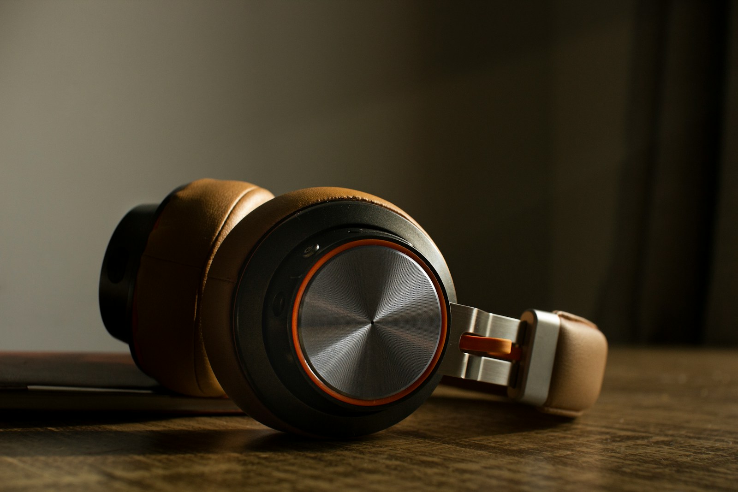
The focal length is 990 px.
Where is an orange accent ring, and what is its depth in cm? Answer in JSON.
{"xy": [297, 316], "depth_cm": 32.2}
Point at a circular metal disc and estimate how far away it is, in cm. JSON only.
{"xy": [371, 322], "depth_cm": 32.8}
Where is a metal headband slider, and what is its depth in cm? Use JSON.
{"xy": [536, 358], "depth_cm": 38.2}
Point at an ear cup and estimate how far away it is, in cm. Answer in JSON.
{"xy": [228, 291], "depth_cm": 33.1}
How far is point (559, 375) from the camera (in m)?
0.391
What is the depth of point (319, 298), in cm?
32.4
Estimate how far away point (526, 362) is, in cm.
38.2
